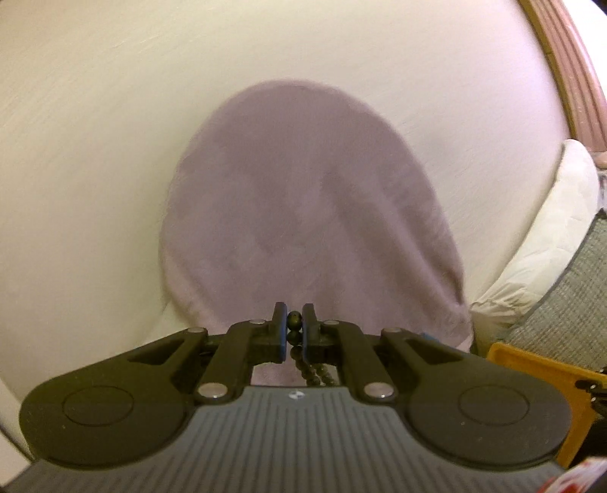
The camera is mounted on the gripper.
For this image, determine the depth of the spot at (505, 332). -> 499mm
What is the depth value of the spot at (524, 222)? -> 699mm
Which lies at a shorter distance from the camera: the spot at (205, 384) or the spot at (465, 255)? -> The spot at (205, 384)
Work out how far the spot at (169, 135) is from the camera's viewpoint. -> 297mm
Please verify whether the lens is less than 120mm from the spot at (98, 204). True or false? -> False
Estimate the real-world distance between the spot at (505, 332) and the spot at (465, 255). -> 218mm
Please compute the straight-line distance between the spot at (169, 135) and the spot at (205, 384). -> 314mm
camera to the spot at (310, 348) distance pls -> 96mm
